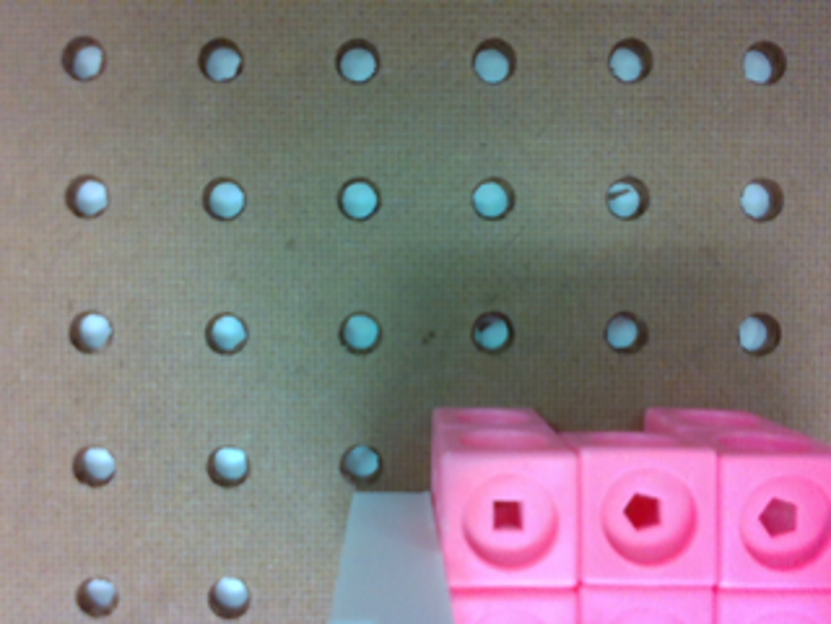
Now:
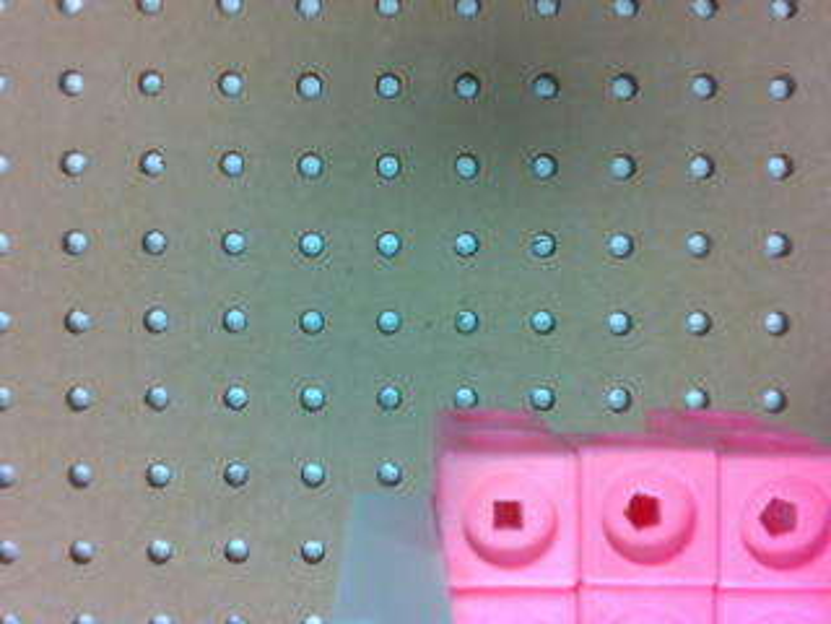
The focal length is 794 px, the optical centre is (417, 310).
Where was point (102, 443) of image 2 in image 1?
out of view
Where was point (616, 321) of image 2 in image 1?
[750, 330]
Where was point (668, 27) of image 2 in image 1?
out of view
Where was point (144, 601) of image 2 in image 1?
out of view
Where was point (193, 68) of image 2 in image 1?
out of view
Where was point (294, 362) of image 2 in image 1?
[198, 404]
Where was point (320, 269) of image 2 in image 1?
[241, 242]
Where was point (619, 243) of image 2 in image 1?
[755, 196]
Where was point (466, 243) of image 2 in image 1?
[492, 197]
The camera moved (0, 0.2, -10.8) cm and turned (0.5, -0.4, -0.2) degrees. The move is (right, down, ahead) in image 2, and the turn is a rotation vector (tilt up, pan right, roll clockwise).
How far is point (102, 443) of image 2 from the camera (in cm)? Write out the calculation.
In image 1: out of view, so can't triangulate
Estimated depth ~ 26.1 cm
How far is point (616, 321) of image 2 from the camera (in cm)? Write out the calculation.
In image 1: (750, 330)
Lens distortion: small
Corrected for the turn = (750, 330) rotated by (-0.5, 0.4, 0.2) degrees = (757, 338)
Disparity in x = 757 - 616 = 141 px
Pixels from centre = 757 - 417 = 340 px
Depth = (focal length * move right - pixels from centre * move ahead) / disparity = (794 * 0 - 340 * (-10.8)) / 141 = (0 - (-3672)) / 141 = 3672 / 141 = 26.0 cm
